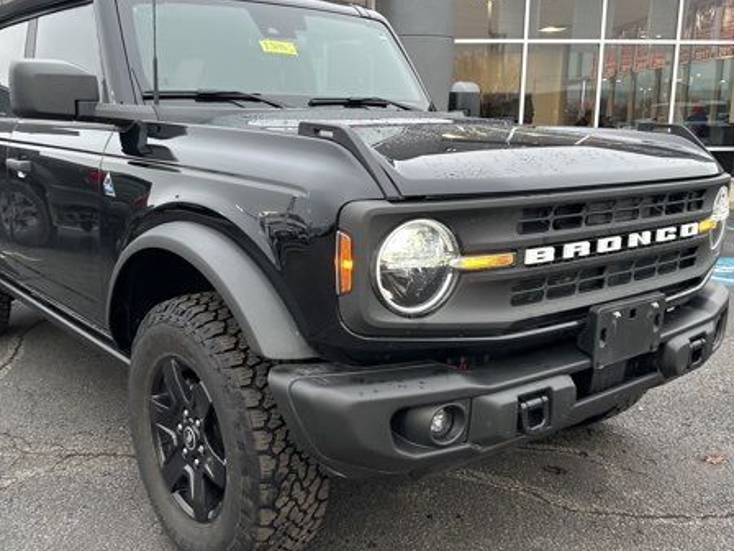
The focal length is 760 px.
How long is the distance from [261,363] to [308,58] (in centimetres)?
175

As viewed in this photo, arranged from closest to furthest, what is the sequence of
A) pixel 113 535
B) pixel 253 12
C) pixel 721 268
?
pixel 113 535, pixel 253 12, pixel 721 268

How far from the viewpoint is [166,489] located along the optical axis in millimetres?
2554

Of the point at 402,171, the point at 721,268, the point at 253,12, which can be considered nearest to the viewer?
the point at 402,171

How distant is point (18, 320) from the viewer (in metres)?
5.29

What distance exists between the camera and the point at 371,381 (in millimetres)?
1924

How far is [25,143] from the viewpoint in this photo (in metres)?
3.47

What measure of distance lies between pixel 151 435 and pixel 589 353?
1.49 m

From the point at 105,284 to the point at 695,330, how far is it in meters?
2.11

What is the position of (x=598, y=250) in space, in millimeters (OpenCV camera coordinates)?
(679, -74, 2254)

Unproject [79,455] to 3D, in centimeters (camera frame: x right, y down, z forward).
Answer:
(-124, 78, 321)

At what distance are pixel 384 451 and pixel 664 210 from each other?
51.4 inches

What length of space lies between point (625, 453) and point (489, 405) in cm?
165

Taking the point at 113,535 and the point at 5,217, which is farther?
the point at 5,217

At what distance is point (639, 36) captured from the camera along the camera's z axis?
1381cm

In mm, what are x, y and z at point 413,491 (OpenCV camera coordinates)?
(183, 848, 2966)

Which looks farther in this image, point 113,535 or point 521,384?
point 113,535

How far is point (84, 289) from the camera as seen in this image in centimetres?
308

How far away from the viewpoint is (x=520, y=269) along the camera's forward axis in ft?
6.77

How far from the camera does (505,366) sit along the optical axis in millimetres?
2111

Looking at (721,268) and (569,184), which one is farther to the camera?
(721,268)

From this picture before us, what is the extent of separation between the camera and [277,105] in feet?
10.1

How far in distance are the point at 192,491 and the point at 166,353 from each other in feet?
1.52
